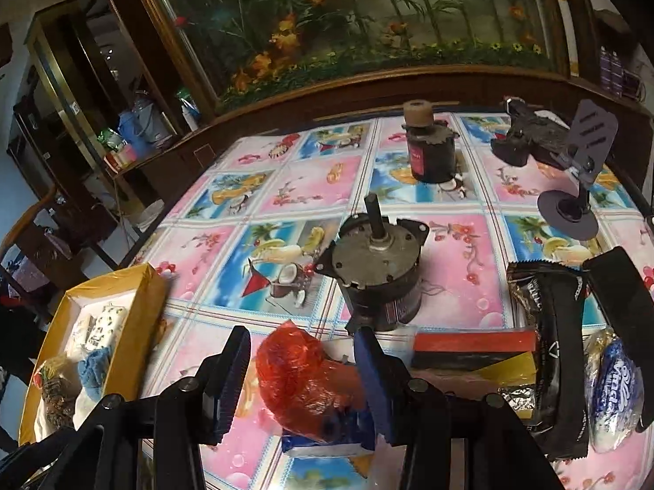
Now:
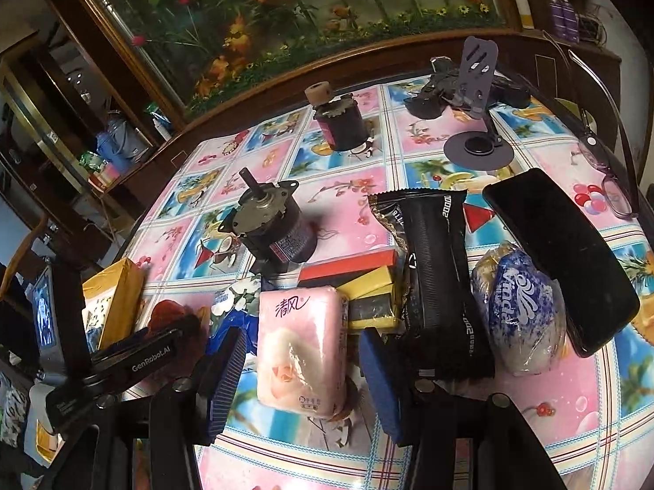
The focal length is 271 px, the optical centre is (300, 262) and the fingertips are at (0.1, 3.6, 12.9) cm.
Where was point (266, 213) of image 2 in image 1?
[386, 260]
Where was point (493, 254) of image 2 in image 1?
[599, 339]
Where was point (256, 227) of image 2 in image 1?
[380, 279]
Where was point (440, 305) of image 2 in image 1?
[571, 396]
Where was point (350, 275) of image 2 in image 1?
[488, 355]
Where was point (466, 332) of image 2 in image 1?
[582, 421]
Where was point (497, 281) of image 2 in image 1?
[607, 370]
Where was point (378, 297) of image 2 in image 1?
[523, 388]
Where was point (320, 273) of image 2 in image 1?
[448, 347]
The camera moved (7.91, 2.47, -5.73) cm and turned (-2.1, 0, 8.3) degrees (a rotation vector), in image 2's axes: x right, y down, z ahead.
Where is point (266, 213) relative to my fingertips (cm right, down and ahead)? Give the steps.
In image 1: (386, 260)
Lens distortion: small
Without the rotation = (386, 260) rotated by (2.1, 0, -8.3) degrees = (384, 238)
Shift in x = 384 - 266 = 118 px
Pixels from centre = 384 - 300 = 84 px
Depth = (focal length * move right - pixels from centre * move ahead) / shift = (271 * 7.91 - 84 * (-5.73)) / 118 = (2143.61 - (-481.32)) / 118 = 2624.93 / 118 = 22.2 cm
Right of the camera = (x - centre x) * depth / focal length = (266 - 300) * 22.2 / 271 = -2.8 cm
Down from the camera = (y - centre y) * depth / focal length = (213 - 262) * 22.2 / 271 = -4.0 cm
Offset = (right, down, depth) - fingertips = (-2.8, -4.0, 22.2) - (0.1, 3.6, 12.9) = (-2.9, -7.6, 9.3) cm
Between the fingers? no
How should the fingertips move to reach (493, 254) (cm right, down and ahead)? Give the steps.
In image 1: (599, 339)
Lens distortion: too large to triangulate
Depth by eye ≈ 14.7 cm
Right of the camera ≈ 12.8 cm
Down from the camera ≈ -0.5 cm
Offset = (right, down, depth) - fingertips = (12.8, -0.5, 14.7) - (0.1, 3.6, 12.9) = (12.7, -4.1, 1.8) cm
Between the fingers? no
